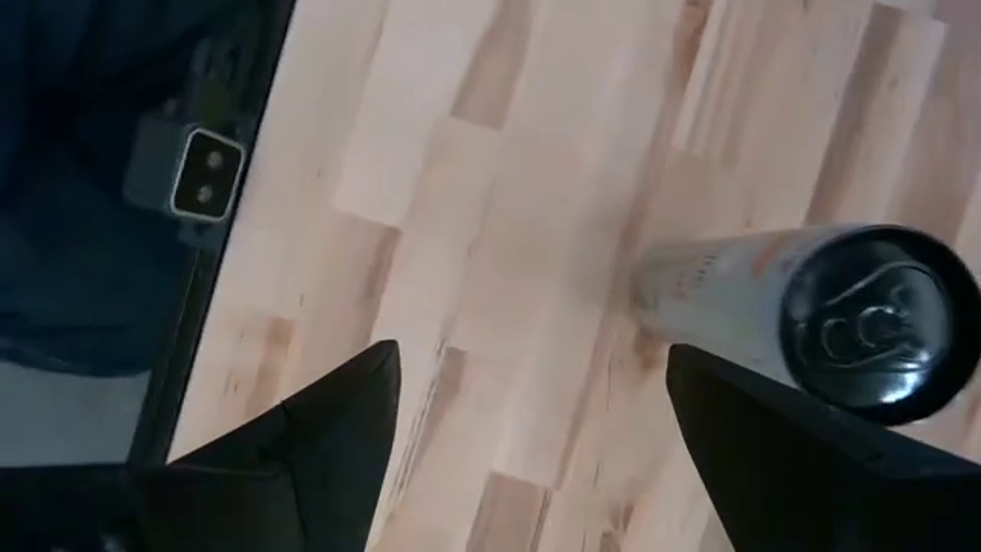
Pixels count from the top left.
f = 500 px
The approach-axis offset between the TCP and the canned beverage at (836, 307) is 1.1 in.
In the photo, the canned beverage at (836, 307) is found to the right of the gripper.
